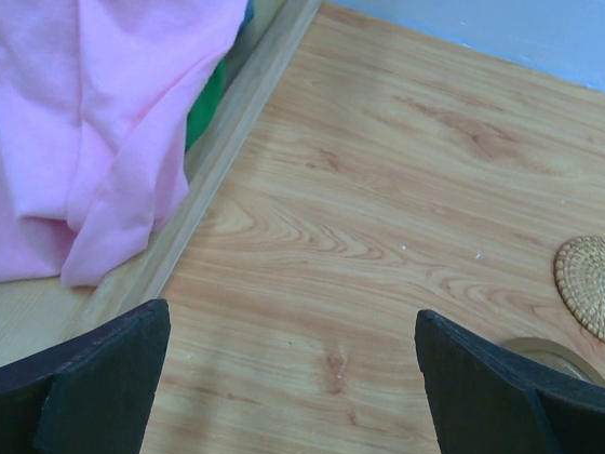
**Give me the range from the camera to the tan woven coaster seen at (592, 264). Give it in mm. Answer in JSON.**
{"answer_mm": 353}

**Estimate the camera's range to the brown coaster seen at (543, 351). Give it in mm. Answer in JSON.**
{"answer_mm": 295}

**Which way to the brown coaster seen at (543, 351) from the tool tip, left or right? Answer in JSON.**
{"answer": "right"}

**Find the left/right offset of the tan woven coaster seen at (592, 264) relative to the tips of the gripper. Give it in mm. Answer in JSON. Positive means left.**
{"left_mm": -251}

